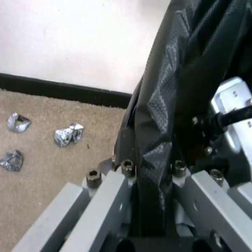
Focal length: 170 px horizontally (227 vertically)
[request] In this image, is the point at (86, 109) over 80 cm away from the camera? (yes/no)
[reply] No
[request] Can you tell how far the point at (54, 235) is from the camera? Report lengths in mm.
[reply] Maybe 68 mm.
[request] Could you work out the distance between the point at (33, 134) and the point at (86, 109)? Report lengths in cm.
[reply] Approximately 18.2 cm.
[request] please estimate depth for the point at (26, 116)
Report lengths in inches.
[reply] Close to 22.7 in.
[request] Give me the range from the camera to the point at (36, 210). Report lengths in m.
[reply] The depth is 0.451 m.
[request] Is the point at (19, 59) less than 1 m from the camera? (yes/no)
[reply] Yes
